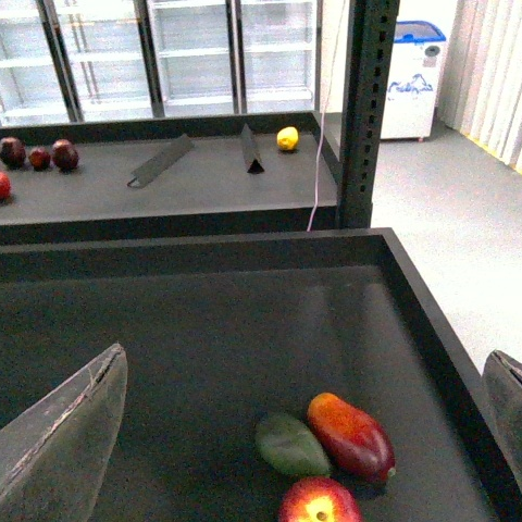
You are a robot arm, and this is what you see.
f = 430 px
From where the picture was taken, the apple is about 40.7 cm away.
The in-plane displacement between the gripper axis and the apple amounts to 4.0 cm right and 32.7 cm down.
